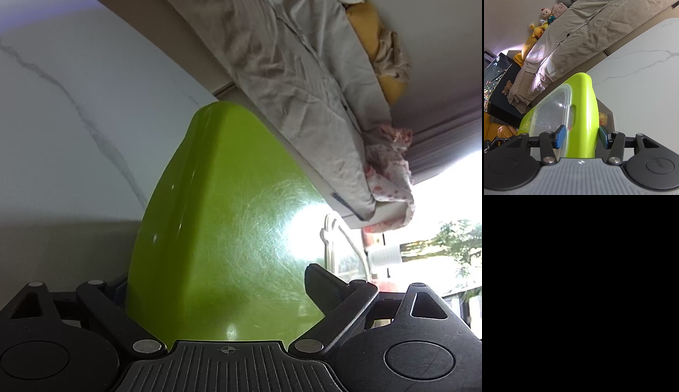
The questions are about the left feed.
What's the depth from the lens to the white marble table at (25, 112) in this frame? 16.9 centimeters
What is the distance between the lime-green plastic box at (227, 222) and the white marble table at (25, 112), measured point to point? 19.4 centimeters
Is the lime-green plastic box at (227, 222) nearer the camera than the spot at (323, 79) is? yes
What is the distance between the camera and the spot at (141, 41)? 31.7 centimeters
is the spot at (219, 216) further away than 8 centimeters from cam yes
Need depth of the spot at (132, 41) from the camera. 30.2 centimeters
